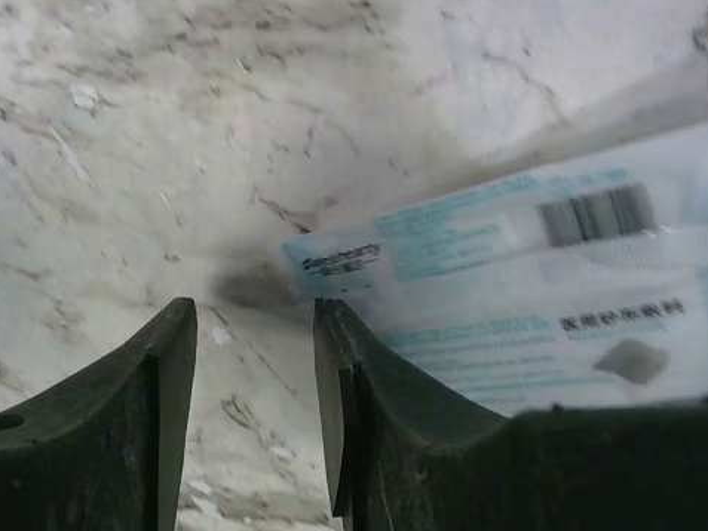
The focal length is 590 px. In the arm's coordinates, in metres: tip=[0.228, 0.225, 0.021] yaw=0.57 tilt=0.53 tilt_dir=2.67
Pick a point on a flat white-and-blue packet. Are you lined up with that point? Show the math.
Flat white-and-blue packet: pixel (546, 279)
Where the gripper would land: (264, 293)
Gap right in the picture ~ 0.069 m
Gap up in the picture ~ 0.014 m
Picture right, in the arm's axes = (cos(yaw), sin(yaw)) = (cos(0.57), sin(0.57)) = (0.842, 0.540)
Picture up, in the arm's axes = (-sin(yaw), cos(yaw)) = (-0.540, 0.842)
Move = gap right * picture right + gap up * picture up = 0.069 * (0.842, 0.540) + 0.014 * (-0.540, 0.842) = (0.051, 0.049) m
Target = tip + move = (0.228, 0.225) + (0.051, 0.049) = (0.279, 0.274) m
Distance to move = sqrt(0.051**2 + 0.049**2) = 0.071 m
Lined up (within 0.02 m)? 0.071 >= 0.02, so no
